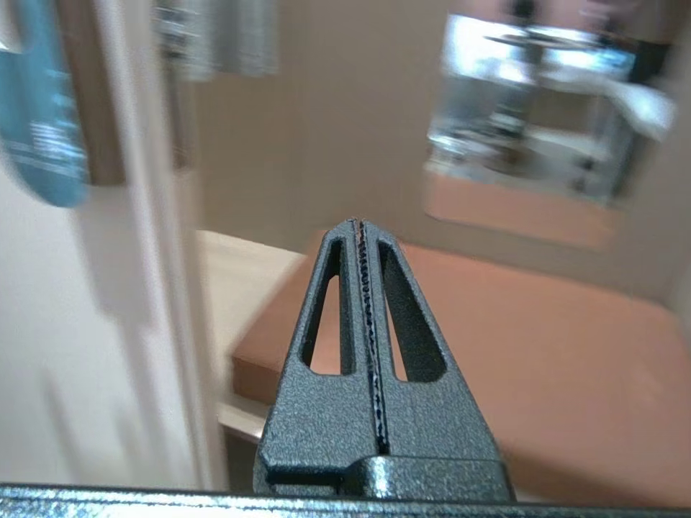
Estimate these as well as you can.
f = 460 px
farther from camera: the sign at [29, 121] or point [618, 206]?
Point [618, 206]
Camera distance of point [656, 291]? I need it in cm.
89.3cm
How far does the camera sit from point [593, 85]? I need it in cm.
76.0cm
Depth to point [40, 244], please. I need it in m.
0.467m
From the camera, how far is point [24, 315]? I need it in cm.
54.3cm
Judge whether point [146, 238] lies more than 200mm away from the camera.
Yes
